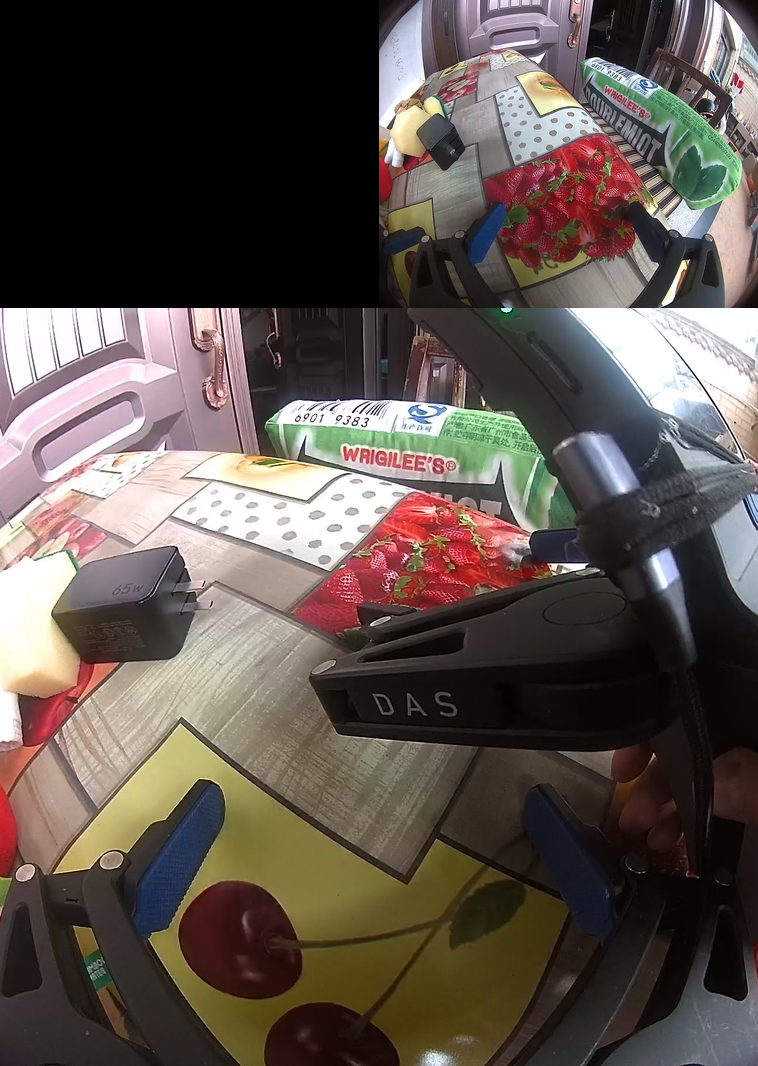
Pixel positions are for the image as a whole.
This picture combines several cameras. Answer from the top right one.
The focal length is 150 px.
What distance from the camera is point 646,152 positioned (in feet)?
1.212

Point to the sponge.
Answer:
(404,133)

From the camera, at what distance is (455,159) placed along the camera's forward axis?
0.130 m

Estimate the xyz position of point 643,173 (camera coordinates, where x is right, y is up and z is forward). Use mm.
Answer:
(213, -36, 362)

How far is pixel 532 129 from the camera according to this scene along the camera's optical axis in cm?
16.4

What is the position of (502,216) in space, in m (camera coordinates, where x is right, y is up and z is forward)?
(-0.050, -0.043, 0.099)

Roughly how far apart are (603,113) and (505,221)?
465mm

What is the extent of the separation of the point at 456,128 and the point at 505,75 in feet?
0.584

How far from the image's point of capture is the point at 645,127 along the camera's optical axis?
13.80 inches

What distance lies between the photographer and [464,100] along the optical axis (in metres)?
0.210

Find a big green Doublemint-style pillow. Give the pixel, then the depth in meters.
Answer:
[663,128], 0.301 meters

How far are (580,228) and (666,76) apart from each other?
1.933 ft

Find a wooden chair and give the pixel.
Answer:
(686, 78)

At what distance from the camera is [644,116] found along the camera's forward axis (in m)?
0.342

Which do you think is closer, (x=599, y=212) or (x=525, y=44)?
(x=599, y=212)

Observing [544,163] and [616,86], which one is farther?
[616,86]

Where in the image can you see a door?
[511,30]

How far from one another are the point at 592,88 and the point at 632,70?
1.228 m

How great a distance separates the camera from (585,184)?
0.124m

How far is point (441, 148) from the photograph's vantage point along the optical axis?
0.352ft

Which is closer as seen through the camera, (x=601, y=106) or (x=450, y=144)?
(x=450, y=144)
